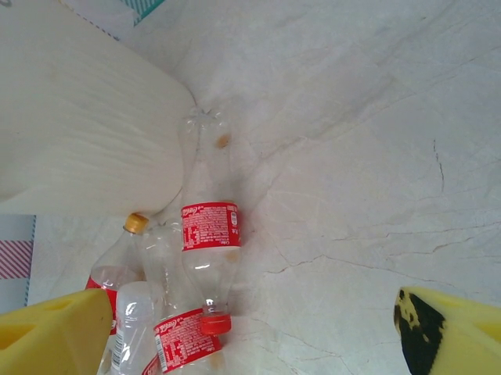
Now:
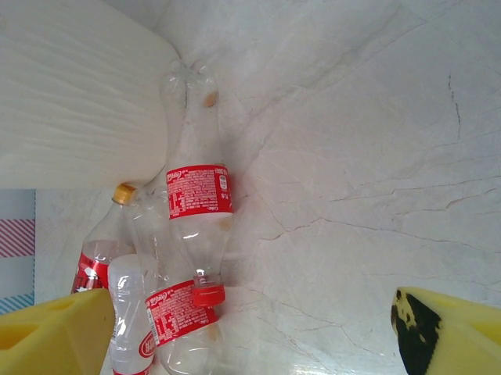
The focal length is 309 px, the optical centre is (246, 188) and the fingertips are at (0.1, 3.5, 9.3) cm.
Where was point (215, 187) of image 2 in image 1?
[227, 223]
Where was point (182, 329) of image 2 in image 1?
[190, 356]
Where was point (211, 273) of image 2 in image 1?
[219, 303]
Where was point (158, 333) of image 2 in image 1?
[166, 359]
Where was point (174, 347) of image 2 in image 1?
[181, 373]
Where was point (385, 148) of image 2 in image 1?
[380, 196]
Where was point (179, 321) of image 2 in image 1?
[187, 348]
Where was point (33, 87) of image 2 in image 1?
[71, 127]
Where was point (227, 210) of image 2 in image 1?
[236, 244]
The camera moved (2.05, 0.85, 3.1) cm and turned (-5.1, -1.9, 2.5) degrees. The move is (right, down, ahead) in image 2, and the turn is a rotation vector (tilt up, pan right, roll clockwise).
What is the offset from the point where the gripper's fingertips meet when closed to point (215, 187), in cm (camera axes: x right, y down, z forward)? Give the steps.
Same point in image 1: (227, 223)
Lens distortion: small
Without the rotation = (227, 223) rotated by (5.1, 1.9, -2.5) degrees = (238, 196)
Disparity in x = 238 - 215 = 23 px
Pixels from centre = 238 - 246 = -8 px
Depth = (focal length * move right - pixels from centre * move ahead) / disparity = (309 * 2.05 - (-8) * 3.1) / 23 = (633.45 - (-24.8)) / 23 = 658.25 / 23 = 28.6 cm
Right of the camera = (x - centre x) * depth / focal length = (215 - 246) * 28.6 / 309 = -2.9 cm
Down from the camera = (y - centre y) * depth / focal length = (187 - 188) * 28.6 / 309 = -0.1 cm
From the fingertips = (right, down, depth) - fingertips = (-2.9, -0.1, 28.6) - (0.1, 3.5, 9.3) = (-3.0, -3.6, 19.3) cm
Between the fingers? no
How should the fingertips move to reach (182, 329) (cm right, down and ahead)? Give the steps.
Same point in image 1: (190, 356)
Lens distortion: small
Without the rotation = (190, 356) rotated by (5.1, 1.9, -2.5) degrees = (209, 323)
Disparity in x = 209 - 182 = 27 px
Pixels from centre = 209 - 246 = -37 px
Depth = (focal length * move right - pixels from centre * move ahead) / disparity = (309 * 2.05 - (-37) * 3.1) / 27 = (633.45 - (-114.7)) / 27 = 748.15 / 27 = 27.7 cm
Right of the camera ≈ -5.8 cm
Down from the camera ≈ 12.8 cm
From the fingertips = (right, down, depth) - fingertips = (-5.8, 12.8, 27.7) - (0.1, 3.5, 9.3) = (-5.9, 9.3, 18.4) cm
Between the fingers? no
